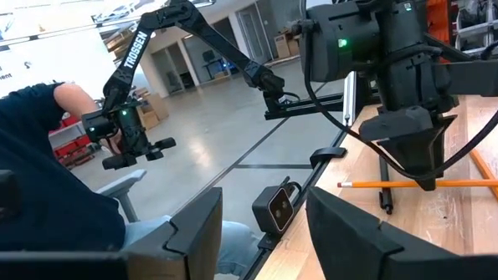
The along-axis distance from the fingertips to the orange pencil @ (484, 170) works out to 190 millimeters.
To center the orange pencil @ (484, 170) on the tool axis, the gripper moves 277 millimeters right and 74 millimeters down.
